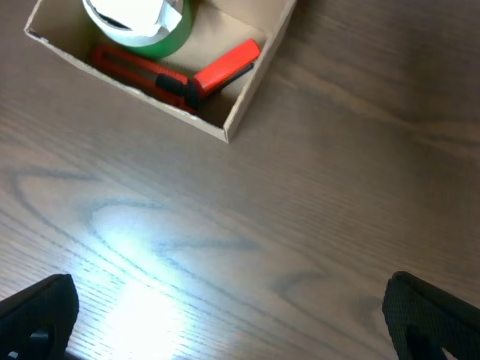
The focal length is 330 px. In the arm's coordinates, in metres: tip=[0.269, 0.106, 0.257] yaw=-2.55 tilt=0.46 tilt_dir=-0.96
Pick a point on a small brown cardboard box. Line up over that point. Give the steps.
Small brown cardboard box: at (229, 20)
Going straight down, the gripper lands at: (231, 216)
Error right in the picture ≈ -0.004 m
Error up in the picture ≈ 0.221 m
Picture right, in the arm's axes = (cos(yaw), sin(yaw)) = (cos(-2.55), sin(-2.55)) = (-0.830, -0.558)
Picture up, in the arm's axes = (-sin(yaw), cos(yaw)) = (0.558, -0.830)
Move = error right · picture right + error up · picture up = -0.004 · (-0.830, -0.558) + 0.221 · (0.558, -0.830) = (0.127, -0.181) m
Target = tip + move = (0.269, 0.106) + (0.127, -0.181) = (0.396, -0.075) m
Length of the move = √(0.127² + (-0.181)²) = 0.221 m
Lined up already (within 0.02 m)? 0.221 ≥ 0.02, so no
